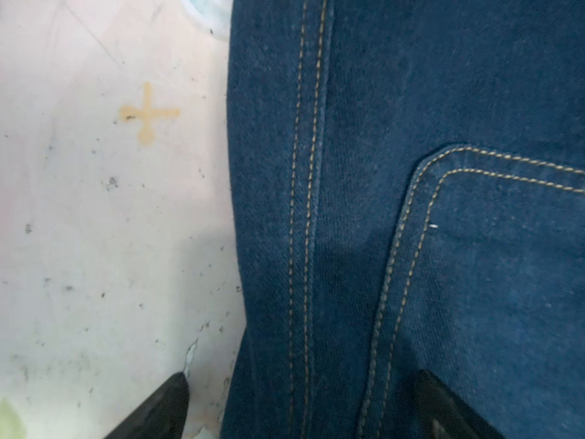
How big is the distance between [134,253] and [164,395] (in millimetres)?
52

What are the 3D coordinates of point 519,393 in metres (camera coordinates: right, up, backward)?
(0.086, -0.061, -0.085)

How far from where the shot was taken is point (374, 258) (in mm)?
91

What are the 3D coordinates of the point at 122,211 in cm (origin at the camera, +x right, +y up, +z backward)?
(-6.9, 0.3, -10.3)

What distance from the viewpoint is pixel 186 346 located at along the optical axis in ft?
0.319

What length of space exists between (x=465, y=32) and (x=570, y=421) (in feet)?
0.464

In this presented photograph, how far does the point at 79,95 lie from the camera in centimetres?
10.8

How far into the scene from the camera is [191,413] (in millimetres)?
95

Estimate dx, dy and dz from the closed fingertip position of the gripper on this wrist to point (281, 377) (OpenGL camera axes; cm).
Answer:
(-0.6, 0.5, 0.5)

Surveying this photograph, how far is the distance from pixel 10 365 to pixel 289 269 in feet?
0.390

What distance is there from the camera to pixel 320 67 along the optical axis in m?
0.089

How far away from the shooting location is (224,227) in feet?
0.333

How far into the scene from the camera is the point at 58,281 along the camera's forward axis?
0.330 feet

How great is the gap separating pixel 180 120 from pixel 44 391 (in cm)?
11.6

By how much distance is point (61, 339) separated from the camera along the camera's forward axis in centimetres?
9.8

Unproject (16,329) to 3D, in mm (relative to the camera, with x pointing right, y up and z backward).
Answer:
(-111, -41, -99)

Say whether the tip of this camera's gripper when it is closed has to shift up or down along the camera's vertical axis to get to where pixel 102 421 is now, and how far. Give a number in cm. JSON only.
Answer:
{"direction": "down", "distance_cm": 1.8}

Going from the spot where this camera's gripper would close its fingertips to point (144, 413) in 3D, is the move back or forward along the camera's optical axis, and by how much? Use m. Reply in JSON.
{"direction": "back", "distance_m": 0.021}

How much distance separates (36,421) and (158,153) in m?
0.112

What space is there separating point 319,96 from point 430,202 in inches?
2.16

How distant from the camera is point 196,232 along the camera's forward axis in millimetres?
102

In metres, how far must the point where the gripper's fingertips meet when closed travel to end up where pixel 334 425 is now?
0.020
